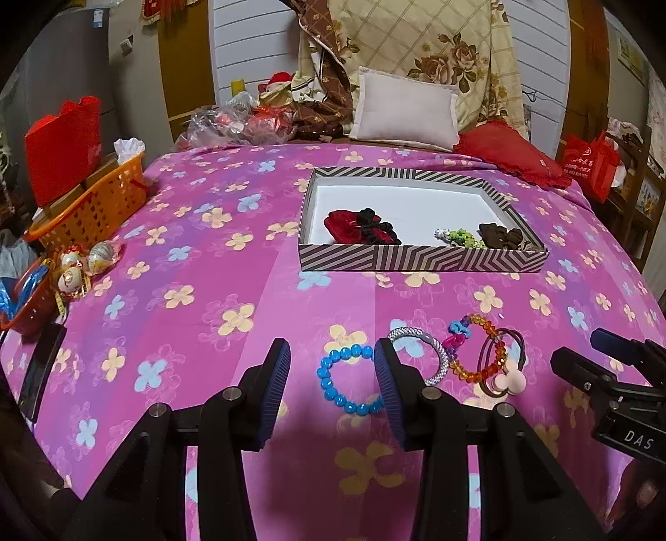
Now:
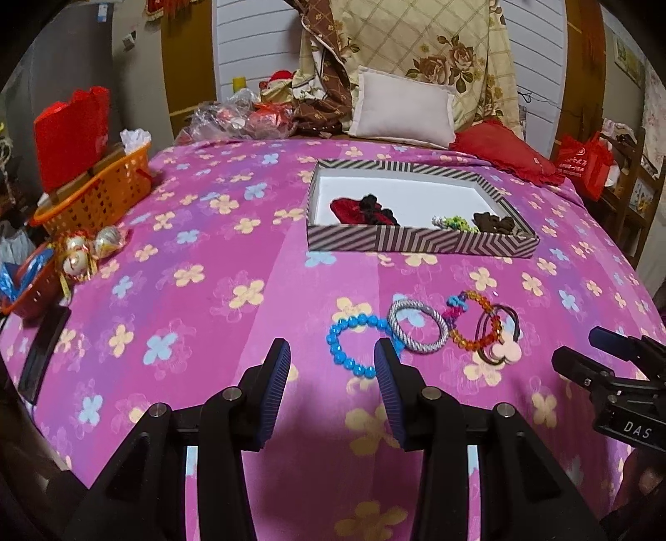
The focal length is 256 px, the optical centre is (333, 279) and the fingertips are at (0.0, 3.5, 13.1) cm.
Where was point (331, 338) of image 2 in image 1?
[322, 372]
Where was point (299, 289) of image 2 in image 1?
[290, 315]
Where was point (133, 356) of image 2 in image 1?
[125, 382]
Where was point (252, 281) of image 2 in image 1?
[241, 305]
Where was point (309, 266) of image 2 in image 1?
[301, 288]
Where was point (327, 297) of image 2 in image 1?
[319, 325]
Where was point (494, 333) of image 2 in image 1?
[498, 362]
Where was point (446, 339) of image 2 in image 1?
[445, 371]
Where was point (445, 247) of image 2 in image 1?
[448, 265]
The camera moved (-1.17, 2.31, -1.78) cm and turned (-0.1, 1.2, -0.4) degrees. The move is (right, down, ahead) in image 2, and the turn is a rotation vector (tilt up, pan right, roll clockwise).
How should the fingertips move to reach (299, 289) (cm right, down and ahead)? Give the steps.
Match in image 1: (290, 315)
Lens distortion: small
Without the rotation = (290, 315) rotated by (0.1, -1.2, 0.4) degrees = (284, 314)
Disparity in y = 314 − 289 = 25 px
Pixels from centre = 314 − 279 = 35 px
Depth = (focal length × move down − pixels from centre × move ahead) / disparity = (256 × 2.31 − 35 × (-1.78)) / 25 = (591.36 − (-62.3)) / 25 = 653.66 / 25 = 26.1 cm
Right of the camera = (x − centre x) × depth / focal length = (299 − 333) × 26.1 / 256 = -3.5 cm
Down from the camera = (y − centre y) × depth / focal length = (289 − 279) × 26.1 / 256 = 1.0 cm
From the fingertips = (right, down, depth) − fingertips = (-3.5, 1.0, 26.1) − (0.0, 3.5, 13.1) = (-3.5, -2.5, 13.0) cm
Would the fingertips close on that exact spot? no
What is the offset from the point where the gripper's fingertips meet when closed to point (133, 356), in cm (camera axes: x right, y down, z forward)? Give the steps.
Match in image 1: (125, 382)
Lens distortion: too large to triangulate
Depth by eye ≈ 18.9 cm
Right of the camera ≈ -19.9 cm
Down from the camera ≈ 7.7 cm
From the fingertips = (right, down, depth) − fingertips = (-19.9, 7.7, 18.9) − (0.0, 3.5, 13.1) = (-19.9, 4.2, 5.8) cm
Would the fingertips close on that exact spot? no
